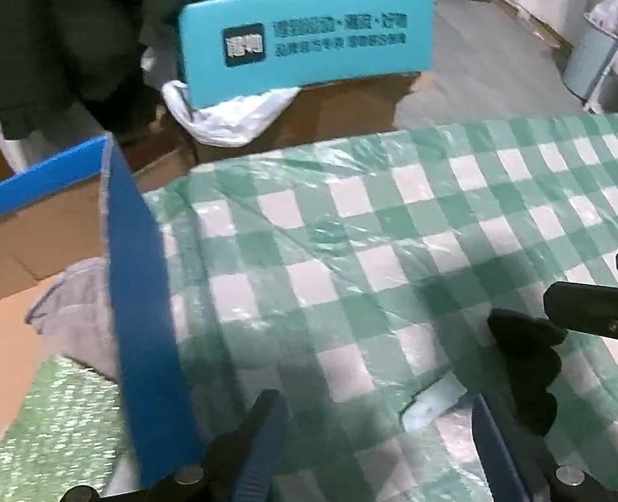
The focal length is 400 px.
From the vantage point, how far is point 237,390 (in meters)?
0.23

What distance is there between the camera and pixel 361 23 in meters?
0.46

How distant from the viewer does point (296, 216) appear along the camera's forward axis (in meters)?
0.32

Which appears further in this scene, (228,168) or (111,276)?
(228,168)

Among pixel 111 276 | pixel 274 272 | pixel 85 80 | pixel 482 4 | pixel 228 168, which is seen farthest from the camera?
pixel 482 4

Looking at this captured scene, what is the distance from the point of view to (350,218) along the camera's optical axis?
320 millimetres

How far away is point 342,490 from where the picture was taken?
206mm

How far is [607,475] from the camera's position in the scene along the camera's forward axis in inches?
7.61

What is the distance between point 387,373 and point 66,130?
715mm

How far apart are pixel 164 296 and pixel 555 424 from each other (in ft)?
0.96

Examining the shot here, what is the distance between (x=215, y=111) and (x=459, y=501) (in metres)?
0.48

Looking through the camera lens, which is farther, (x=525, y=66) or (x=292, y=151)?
(x=525, y=66)

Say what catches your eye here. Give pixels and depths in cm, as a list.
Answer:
- small white scrap [435, 398]: 24.2 cm
- blue cardboard box [140, 310]: 19.4 cm
- teal sign [309, 41]: 45.9 cm
- grey cloth [75, 298]: 21.3 cm

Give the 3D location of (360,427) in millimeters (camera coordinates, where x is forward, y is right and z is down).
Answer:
(231, 30, 111)

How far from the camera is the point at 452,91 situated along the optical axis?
3.391 ft

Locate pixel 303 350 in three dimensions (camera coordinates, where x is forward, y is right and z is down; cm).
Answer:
(25.7, -0.4, 6.5)

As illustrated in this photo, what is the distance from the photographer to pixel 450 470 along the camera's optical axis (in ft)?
0.71

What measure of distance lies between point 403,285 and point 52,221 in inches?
10.50
